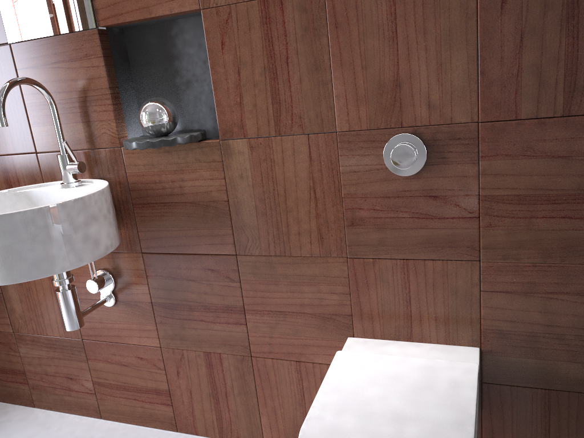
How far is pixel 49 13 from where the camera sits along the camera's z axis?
1375 millimetres

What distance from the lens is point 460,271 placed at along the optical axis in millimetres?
1191

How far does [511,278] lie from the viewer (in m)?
1.15

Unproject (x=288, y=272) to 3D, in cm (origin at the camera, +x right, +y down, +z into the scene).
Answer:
(-1, 14, 136)

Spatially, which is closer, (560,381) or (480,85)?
(480,85)

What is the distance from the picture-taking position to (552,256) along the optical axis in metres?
1.10

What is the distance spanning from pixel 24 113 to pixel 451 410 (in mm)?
1408

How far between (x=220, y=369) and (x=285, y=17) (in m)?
1.01

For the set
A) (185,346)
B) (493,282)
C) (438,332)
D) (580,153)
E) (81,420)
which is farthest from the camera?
(81,420)

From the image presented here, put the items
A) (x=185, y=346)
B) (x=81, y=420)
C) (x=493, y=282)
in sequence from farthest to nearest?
(x=81, y=420)
(x=185, y=346)
(x=493, y=282)

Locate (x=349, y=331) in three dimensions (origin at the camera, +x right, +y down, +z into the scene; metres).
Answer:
(0.15, 0.30, 1.34)

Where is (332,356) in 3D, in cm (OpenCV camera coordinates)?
(11, 38, 138)

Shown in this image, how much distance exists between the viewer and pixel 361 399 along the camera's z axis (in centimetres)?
104

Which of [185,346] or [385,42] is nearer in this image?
[385,42]

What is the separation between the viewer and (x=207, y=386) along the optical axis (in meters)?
1.58

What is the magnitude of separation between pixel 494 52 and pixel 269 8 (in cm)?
51

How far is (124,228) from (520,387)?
3.78 feet

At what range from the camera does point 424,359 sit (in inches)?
45.6

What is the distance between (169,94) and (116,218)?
39 centimetres

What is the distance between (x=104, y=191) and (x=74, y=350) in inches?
28.3

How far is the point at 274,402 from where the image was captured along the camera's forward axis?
1502mm

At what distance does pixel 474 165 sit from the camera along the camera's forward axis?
1.11 metres

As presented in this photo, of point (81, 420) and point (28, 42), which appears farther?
point (81, 420)
